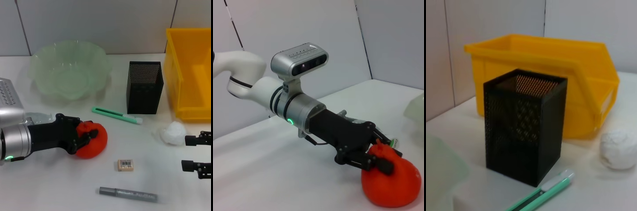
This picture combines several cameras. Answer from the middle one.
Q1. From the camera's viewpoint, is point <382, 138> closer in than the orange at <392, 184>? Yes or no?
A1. no

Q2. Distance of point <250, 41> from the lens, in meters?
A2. The camera is 0.852 meters from point <250, 41>.

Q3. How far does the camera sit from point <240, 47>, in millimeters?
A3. About 850 millimeters from the camera.

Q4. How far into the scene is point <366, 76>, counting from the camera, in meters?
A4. It's about 0.995 meters away.

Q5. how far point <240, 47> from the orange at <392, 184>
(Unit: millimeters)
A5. That's roughly 667 millimeters.

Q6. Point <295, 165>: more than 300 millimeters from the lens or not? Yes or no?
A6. yes

